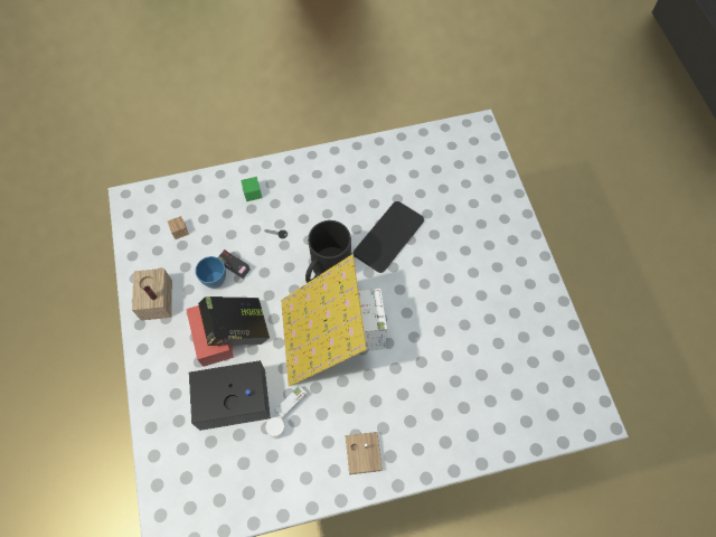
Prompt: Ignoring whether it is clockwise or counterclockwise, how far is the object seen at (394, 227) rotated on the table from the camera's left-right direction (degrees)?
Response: 53 degrees

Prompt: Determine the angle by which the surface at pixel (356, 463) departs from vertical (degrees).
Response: 90 degrees

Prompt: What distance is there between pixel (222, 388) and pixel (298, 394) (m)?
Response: 0.133 m

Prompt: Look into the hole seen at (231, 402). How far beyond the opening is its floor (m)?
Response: 0.009 m

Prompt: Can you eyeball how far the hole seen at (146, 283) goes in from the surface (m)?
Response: 0.008 m

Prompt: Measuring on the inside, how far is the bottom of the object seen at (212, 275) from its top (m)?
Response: 0.047 m

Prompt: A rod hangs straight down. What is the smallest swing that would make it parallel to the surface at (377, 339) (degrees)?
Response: 0 degrees

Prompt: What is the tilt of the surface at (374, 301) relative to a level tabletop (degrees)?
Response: 0 degrees

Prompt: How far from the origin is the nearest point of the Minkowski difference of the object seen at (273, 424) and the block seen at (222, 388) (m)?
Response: 0.007 m

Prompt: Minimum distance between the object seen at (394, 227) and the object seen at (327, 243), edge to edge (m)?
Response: 0.007 m

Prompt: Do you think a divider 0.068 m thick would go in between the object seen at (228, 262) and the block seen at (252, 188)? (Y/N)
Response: Y

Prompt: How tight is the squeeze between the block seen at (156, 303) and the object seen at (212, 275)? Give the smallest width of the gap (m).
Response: 0.056 m

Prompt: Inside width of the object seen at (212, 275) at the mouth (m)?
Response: 0.051 m

